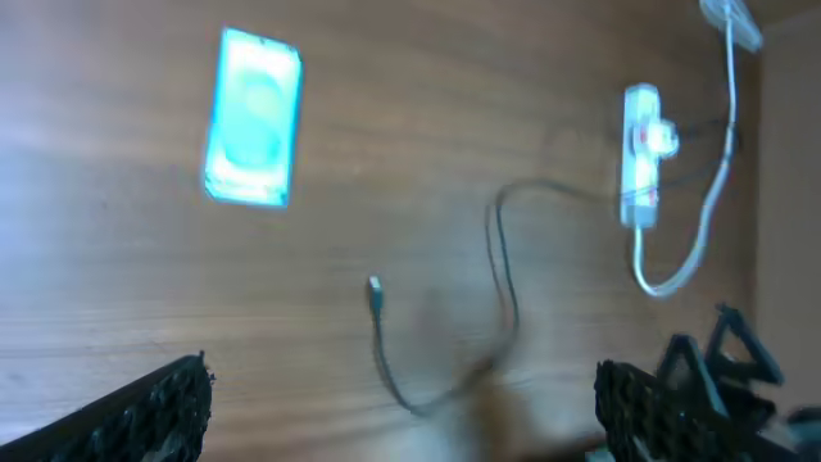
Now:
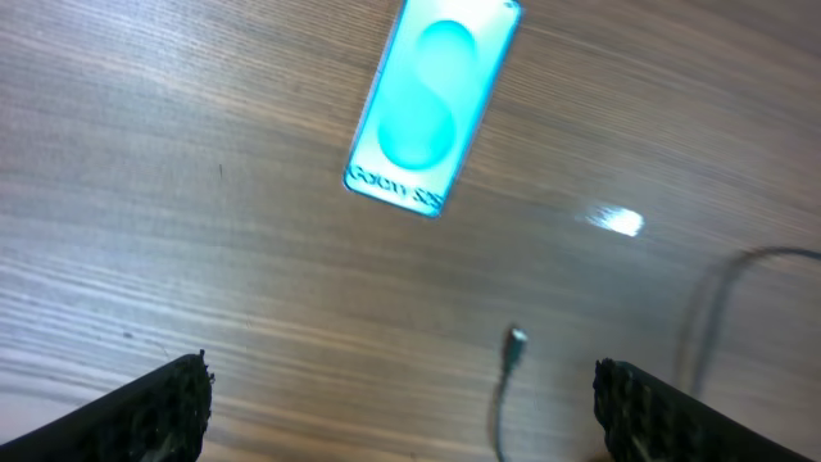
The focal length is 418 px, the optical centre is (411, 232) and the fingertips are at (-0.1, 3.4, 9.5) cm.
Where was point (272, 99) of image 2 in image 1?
[132, 138]
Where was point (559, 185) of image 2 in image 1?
[366, 166]
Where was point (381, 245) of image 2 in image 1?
[249, 235]
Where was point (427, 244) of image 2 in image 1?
[286, 227]
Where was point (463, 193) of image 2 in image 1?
[300, 183]
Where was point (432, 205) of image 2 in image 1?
[279, 196]
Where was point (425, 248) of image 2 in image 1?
[284, 230]
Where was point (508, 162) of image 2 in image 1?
[325, 156]
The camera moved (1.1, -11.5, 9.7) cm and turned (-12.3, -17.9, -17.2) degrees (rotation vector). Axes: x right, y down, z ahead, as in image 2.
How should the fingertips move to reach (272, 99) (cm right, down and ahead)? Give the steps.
Match in image 1: (132, 138)
Lens distortion: small
Without the rotation = (132, 138) rotated by (12.3, 17.9, 17.2) degrees = (325, 0)
Shift in y = 0 - 99 = -99 px
Pixels from centre = 0 - 232 = -232 px
Depth = (focal length * move down - pixels from centre * move ahead) / shift = (418 * (-11.5) - (-232) * 9.7) / (-99) = (-4807 - (-2250.4)) / (-99) = -2556.6 / (-99) = 25.8 cm
Right of the camera = (x - centre x) * depth / focal length = (272 - 411) * 25.8 / 418 = -8.6 cm
Down from the camera = (y - centre y) * depth / focal length = (99 - 232) * 25.8 / 418 = -8.2 cm
Offset = (right, down, depth) - fingertips = (-8.6, -8.2, 25.8) - (-0.1, 3.4, 9.5) = (-8.5, -11.6, 16.3) cm
Between the fingers? no
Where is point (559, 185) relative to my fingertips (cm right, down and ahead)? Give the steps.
Match in image 1: (366, 166)
Lens distortion: small
Without the rotation = (366, 166) rotated by (12.3, 17.9, 17.2) degrees = (536, 76)
Shift in y = 76 - 185 = -109 px
Pixels from centre = 76 - 232 = -156 px
Depth = (focal length * move down - pixels from centre * move ahead) / shift = (418 * (-11.5) - (-156) * 9.7) / (-109) = (-4807 - (-1513.2)) / (-109) = -3293.8 / (-109) = 30.2 cm
Right of the camera = (x - centre x) * depth / focal length = (559 - 411) * 30.2 / 418 = 10.7 cm
Down from the camera = (y - centre y) * depth / focal length = (185 - 232) * 30.2 / 418 = -3.4 cm
Offset = (right, down, depth) - fingertips = (10.7, -3.4, 30.2) - (-0.1, 3.4, 9.5) = (10.8, -6.8, 20.7) cm
Between the fingers? no
